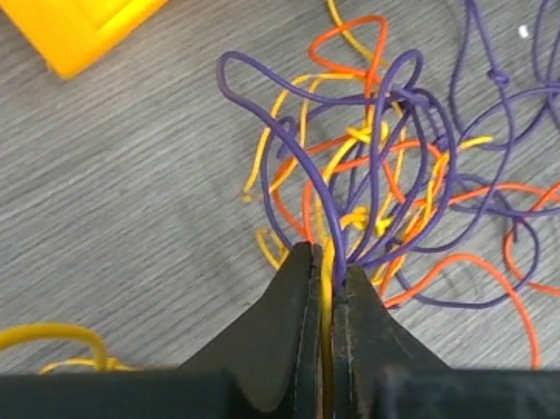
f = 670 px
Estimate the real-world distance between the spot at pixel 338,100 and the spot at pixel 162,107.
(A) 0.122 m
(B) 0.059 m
B
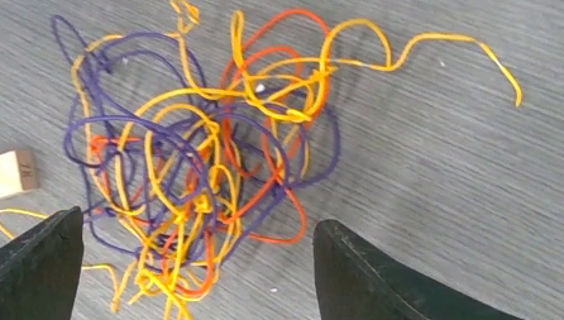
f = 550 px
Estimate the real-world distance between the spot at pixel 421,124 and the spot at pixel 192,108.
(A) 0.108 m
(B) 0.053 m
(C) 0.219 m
A
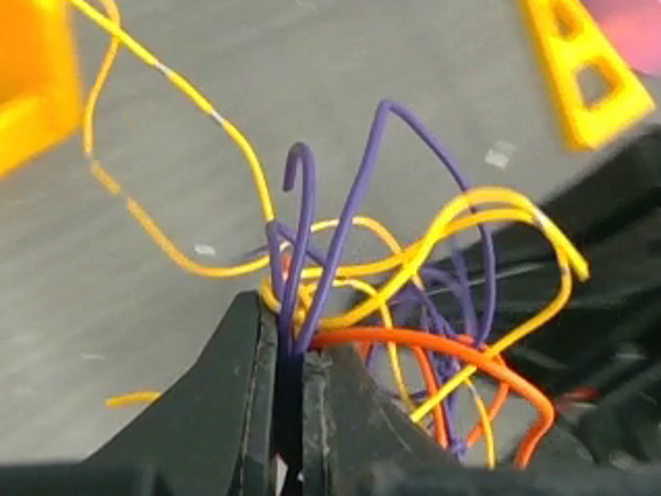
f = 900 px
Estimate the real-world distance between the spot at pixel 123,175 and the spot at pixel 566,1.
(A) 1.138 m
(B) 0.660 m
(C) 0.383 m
C
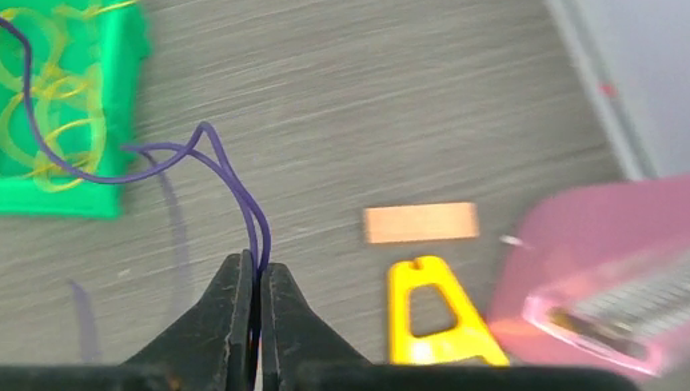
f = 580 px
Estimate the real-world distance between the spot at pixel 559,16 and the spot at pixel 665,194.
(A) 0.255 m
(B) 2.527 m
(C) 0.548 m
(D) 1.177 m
A
